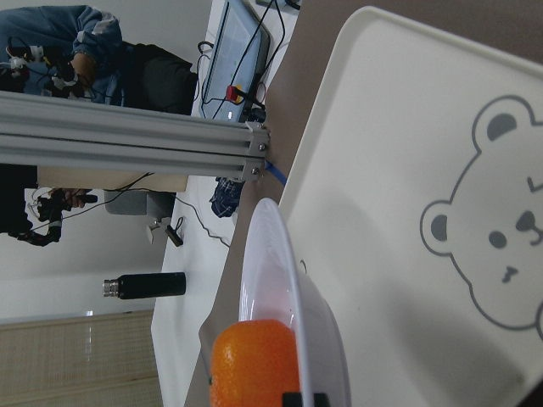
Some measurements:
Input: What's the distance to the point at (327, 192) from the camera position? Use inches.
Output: 14.5
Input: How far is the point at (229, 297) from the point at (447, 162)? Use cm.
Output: 40.5
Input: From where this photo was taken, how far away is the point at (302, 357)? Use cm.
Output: 14.4
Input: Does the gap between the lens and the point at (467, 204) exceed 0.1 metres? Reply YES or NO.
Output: YES
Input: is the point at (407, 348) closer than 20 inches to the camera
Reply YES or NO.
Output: YES
